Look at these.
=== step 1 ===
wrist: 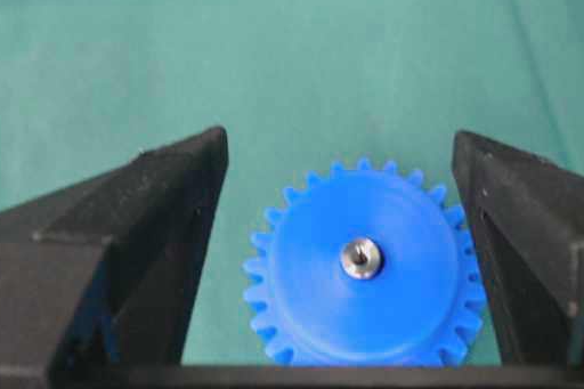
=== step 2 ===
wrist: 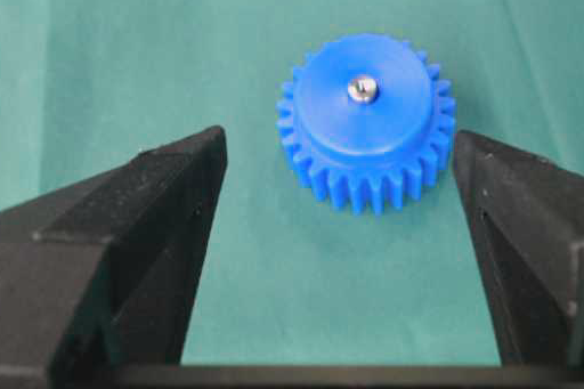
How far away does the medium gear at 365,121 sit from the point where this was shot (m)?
0.309 m
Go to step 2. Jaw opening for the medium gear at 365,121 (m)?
0.078 m
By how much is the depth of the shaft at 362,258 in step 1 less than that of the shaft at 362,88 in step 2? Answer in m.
0.089 m
